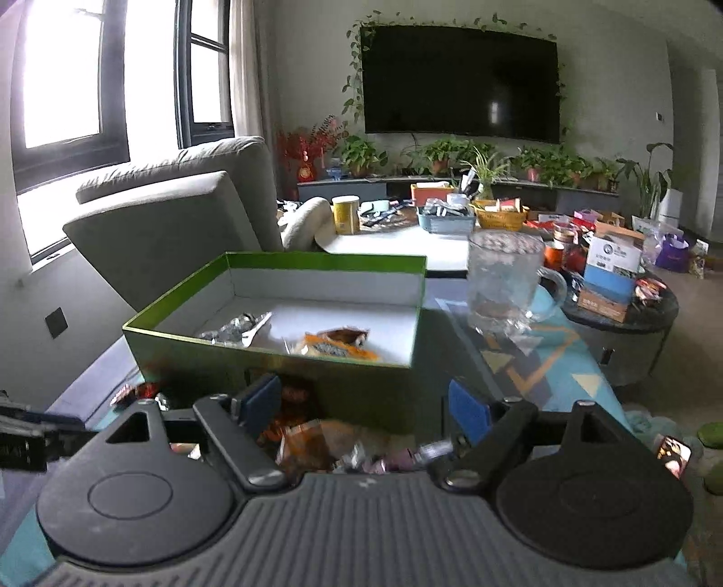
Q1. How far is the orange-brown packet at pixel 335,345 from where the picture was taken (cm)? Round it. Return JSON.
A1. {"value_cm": 27}

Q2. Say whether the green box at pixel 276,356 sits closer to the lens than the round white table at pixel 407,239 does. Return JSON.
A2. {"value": true}

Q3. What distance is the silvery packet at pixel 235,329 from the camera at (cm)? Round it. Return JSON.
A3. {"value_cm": 33}

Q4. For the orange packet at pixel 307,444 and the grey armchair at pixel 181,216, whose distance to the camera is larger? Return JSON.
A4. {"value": "grey armchair"}

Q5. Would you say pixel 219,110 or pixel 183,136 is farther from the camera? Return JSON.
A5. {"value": "pixel 219,110"}

